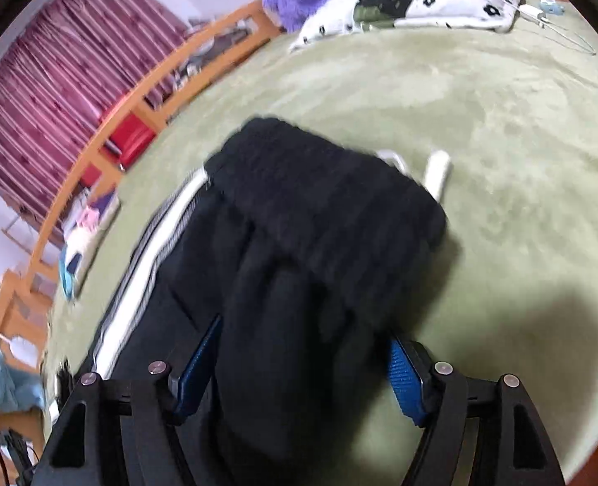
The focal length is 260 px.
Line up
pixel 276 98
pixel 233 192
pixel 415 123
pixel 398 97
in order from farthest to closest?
pixel 276 98, pixel 398 97, pixel 415 123, pixel 233 192

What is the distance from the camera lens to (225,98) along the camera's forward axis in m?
0.611

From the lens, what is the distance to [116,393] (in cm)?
5.4

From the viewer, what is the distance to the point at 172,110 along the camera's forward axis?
0.845 meters

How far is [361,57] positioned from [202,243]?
1.131 feet

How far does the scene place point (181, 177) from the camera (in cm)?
38.1

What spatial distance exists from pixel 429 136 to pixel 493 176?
5.3 cm

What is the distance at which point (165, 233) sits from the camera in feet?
0.516

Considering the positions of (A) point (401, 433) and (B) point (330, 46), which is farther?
(B) point (330, 46)

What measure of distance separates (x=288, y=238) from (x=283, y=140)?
54 mm

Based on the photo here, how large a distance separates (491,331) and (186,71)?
6.604 ft

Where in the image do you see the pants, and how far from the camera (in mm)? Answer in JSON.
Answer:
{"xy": [302, 234], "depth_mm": 88}

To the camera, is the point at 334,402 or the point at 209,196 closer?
the point at 334,402

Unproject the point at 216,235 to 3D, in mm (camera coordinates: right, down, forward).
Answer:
(-42, -4, 125)

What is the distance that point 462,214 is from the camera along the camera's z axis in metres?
0.105

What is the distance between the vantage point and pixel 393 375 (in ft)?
0.271

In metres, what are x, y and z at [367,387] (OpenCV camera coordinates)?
(0.028, 0.059, 0.090)

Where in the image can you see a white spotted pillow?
(410, 6)

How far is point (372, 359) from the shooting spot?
9.5cm
